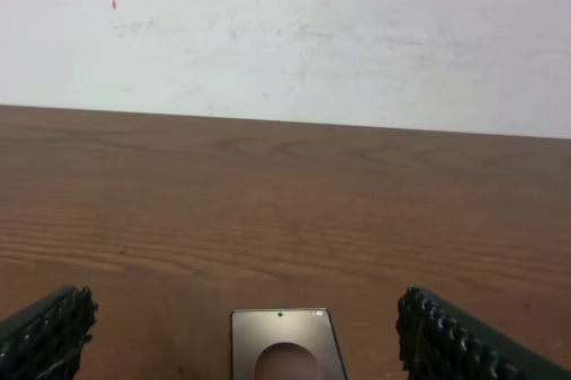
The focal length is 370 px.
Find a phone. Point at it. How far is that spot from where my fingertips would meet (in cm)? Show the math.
Where the fingertips would meet: at (243, 307), depth ≈ 9.5 cm
Phone: at (284, 346), depth ≈ 25.4 cm
Ahead = object depth - fingertip depth = 25.4 - 9.5 = 15.9 cm
Right of the fingertips ≈ 2.7 cm
Down from the fingertips ≈ 8.4 cm
Total distance = sqrt(ahead^2 + right^2 + down^2) = sqrt(15.9^2 + 2.7^2 + 8.4^2) = 18.2 cm
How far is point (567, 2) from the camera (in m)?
0.52
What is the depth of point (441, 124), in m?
0.62
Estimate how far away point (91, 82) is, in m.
0.59
